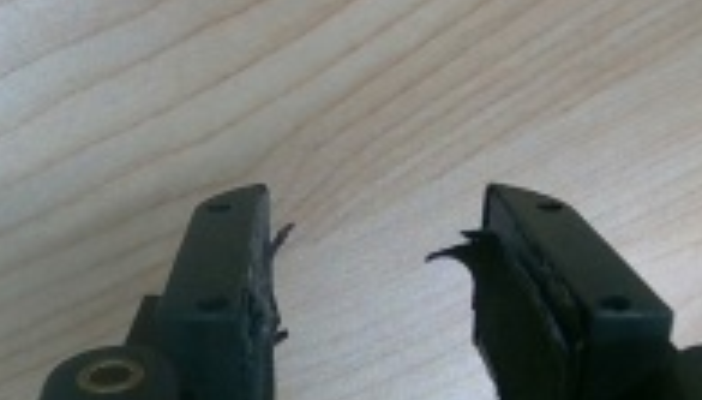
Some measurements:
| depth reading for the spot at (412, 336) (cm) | 17 |
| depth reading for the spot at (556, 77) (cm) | 19 |
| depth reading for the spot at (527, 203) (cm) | 10 |
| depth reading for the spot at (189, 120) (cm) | 16 |
